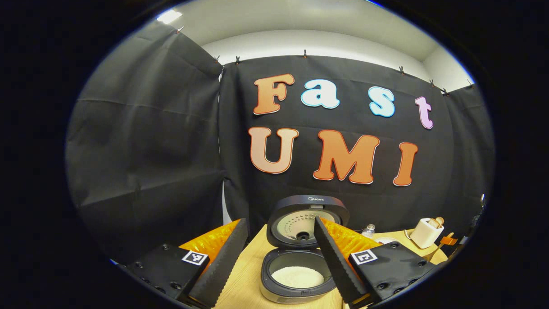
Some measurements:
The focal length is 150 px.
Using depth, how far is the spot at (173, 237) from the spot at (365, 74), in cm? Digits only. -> 157.4
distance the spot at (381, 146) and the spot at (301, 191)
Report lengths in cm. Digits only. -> 55.6
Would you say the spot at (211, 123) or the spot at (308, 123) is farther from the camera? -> spot at (211, 123)
